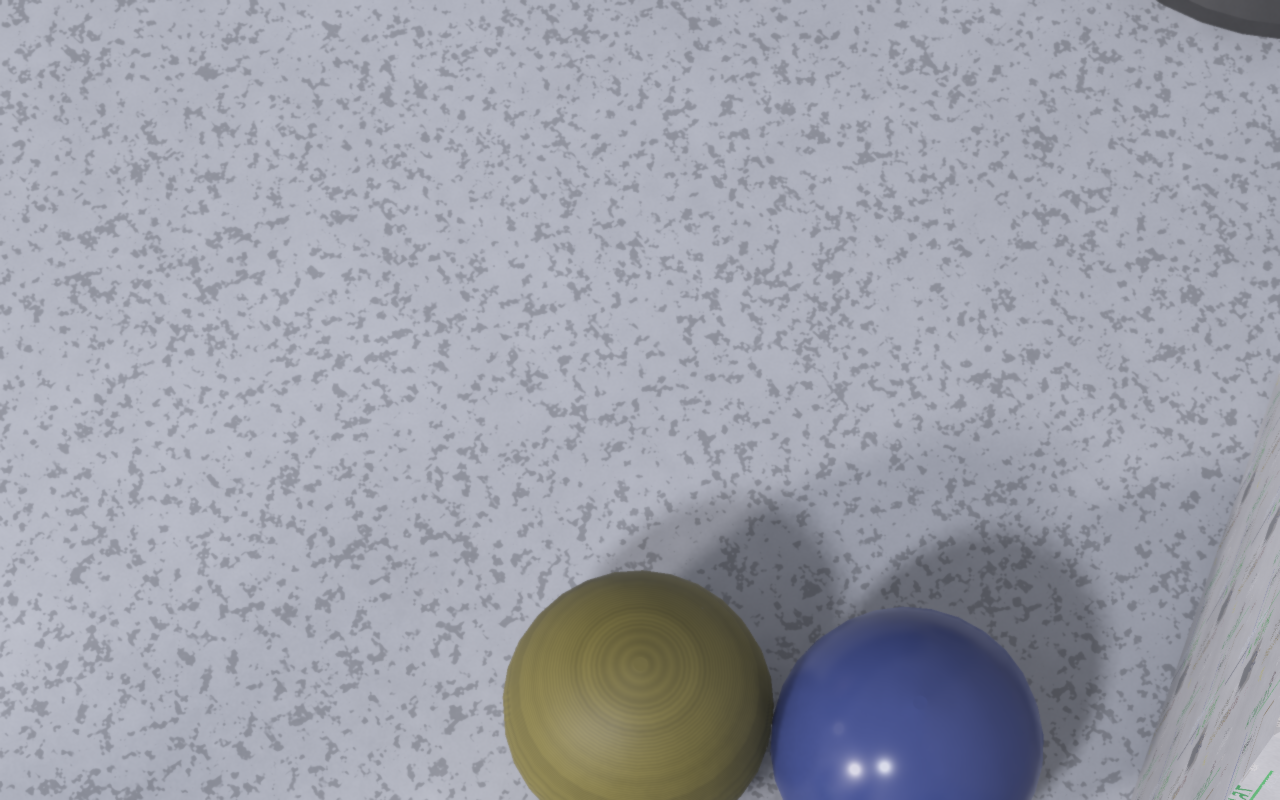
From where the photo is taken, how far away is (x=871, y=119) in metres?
0.869

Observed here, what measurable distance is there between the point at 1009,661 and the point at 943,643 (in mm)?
21

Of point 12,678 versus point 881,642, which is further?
point 12,678

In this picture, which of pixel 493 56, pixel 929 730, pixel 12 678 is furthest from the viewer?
pixel 493 56

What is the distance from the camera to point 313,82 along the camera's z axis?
0.870 metres

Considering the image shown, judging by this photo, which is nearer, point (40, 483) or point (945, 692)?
point (945, 692)

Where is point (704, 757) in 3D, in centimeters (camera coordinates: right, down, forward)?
(1.5, 8.5, 73.9)

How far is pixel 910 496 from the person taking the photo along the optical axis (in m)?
0.826

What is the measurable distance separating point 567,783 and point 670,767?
2.6cm

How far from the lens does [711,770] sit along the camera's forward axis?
0.741m

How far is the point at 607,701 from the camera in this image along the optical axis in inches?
28.91

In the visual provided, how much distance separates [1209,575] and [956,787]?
11.9 cm

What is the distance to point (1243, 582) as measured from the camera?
27.22 inches

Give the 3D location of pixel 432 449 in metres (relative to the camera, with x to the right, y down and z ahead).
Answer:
(-0.055, 0.013, 0.828)

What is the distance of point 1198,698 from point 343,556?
0.237 metres

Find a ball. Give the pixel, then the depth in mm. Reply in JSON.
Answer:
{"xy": [638, 694], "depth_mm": 734}

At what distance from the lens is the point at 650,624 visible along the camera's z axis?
2.433 feet

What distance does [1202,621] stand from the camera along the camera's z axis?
2.545 feet
